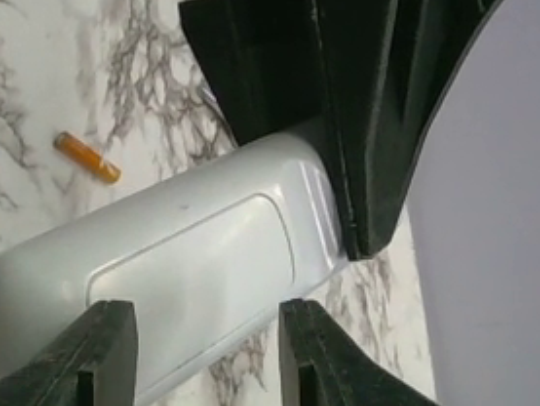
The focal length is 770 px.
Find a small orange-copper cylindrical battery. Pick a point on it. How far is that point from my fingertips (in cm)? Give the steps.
Where the fingertips would meet: at (205, 318), depth: about 14.9 cm
Small orange-copper cylindrical battery: at (69, 145), depth: about 42.6 cm
Forward = object depth - fingertip depth = 42.6 - 14.9 = 27.7 cm
Right of the fingertips: about -8.7 cm
Down from the fingertips: about -5.9 cm
Total distance = sqrt(forward^2 + right^2 + down^2) = sqrt(27.7^2 + (-8.7)^2 + (-5.9)^2) = 29.6 cm
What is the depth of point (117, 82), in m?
0.479
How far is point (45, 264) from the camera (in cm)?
15.1
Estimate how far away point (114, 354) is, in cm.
12.0
